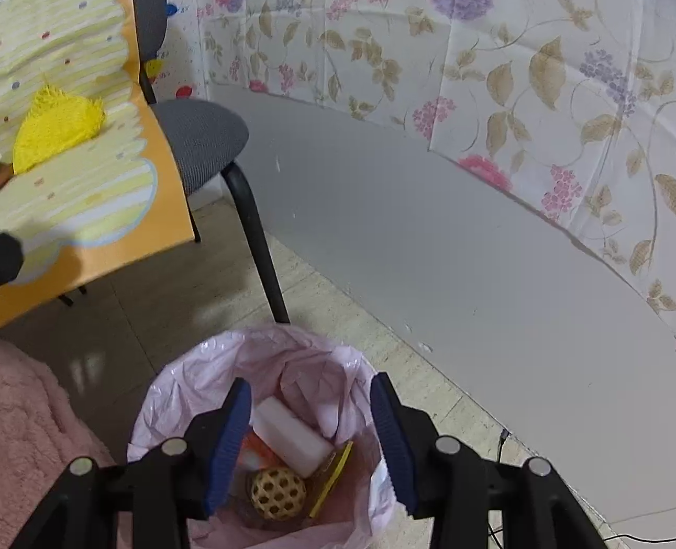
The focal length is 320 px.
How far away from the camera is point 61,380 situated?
20.61 inches

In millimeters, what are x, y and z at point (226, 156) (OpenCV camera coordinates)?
(-97, -107, 263)

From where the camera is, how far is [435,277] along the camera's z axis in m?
0.513

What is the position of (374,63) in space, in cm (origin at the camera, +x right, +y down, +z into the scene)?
(5.8, -30.3, 38.7)

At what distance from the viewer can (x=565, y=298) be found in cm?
34.3

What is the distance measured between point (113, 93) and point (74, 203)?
1.200 ft

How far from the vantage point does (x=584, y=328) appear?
33.2 centimetres

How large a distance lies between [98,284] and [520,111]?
0.987 metres

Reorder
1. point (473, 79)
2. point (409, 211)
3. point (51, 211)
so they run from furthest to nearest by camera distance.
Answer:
point (409, 211)
point (473, 79)
point (51, 211)

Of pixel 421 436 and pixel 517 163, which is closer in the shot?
pixel 421 436

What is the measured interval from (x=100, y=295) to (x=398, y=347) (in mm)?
769

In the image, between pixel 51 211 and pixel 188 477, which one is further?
pixel 51 211

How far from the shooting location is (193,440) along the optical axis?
7.3cm

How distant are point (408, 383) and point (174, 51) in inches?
37.80

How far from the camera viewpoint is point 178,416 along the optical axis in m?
0.305

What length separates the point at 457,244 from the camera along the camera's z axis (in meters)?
0.450

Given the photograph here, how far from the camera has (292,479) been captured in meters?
0.337

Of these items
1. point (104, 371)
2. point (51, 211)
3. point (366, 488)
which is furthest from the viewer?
point (104, 371)

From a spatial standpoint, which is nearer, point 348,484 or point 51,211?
point 51,211

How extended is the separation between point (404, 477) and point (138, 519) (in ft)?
0.214

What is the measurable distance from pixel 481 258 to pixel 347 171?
267 millimetres

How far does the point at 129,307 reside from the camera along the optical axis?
675 millimetres

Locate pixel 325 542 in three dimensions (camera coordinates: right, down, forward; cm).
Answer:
(-0.5, 25.3, 22.8)
